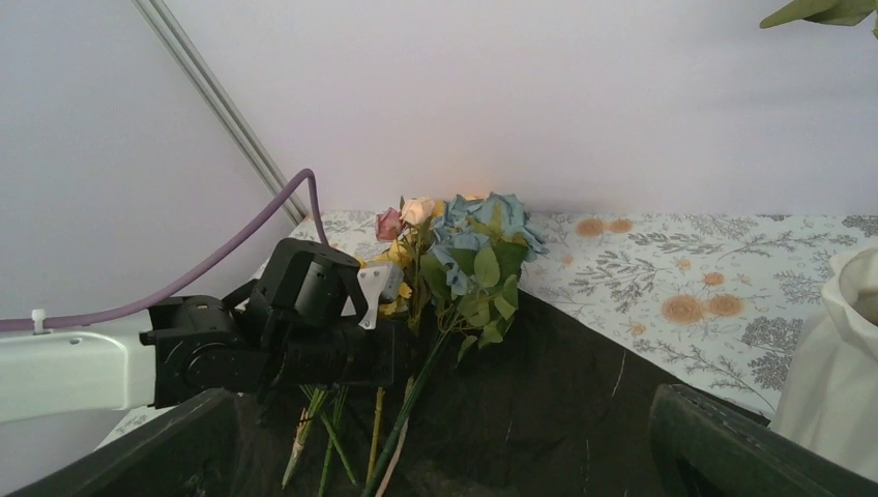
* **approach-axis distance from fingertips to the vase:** 0.092 meters.
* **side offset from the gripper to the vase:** Right 0.181 meters.
